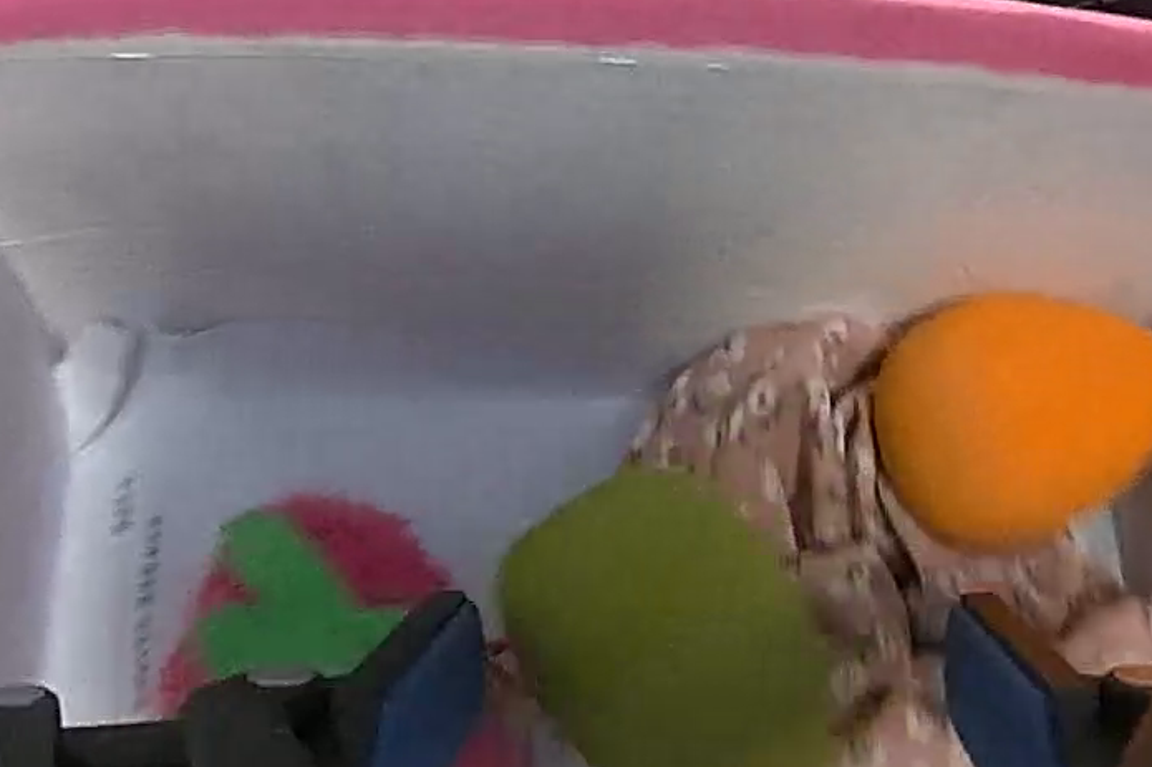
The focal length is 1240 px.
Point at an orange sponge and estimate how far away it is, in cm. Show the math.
Location: (1011, 411)
Endpoints: (894, 487), (1140, 328)
Size in the image = sqrt((1140 - 894)^2 + (487 - 328)^2) = 293 px
Actual size: about 4.8 cm
Distance from the camera = focal length * actual size / size in the image = 1240 * 4.8 / 293 = 20.3 cm
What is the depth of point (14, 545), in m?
0.182
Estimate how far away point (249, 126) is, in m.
0.154
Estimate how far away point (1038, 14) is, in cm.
14.3
